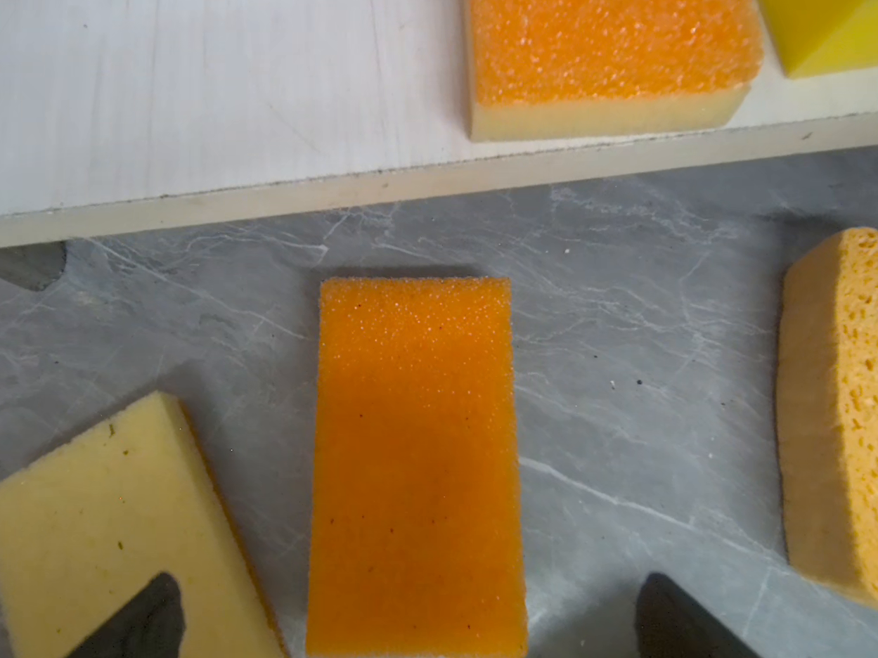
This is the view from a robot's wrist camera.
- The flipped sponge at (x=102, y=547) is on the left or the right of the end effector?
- Left, that's it.
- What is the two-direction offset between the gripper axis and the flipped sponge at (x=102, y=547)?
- It's 9.7 cm to the left and 3.8 cm down.
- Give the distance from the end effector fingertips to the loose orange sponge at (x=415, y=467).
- Distance is 6.3 cm.
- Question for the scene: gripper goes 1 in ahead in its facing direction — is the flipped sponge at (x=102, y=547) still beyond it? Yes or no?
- yes
